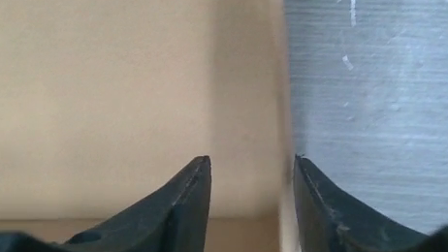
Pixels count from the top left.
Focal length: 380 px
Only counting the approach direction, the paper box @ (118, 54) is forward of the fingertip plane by 7.5 cm.
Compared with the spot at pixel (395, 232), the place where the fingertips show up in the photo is higher.
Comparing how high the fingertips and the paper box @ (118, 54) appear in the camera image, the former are lower.
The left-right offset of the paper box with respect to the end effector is 7.1 cm left.
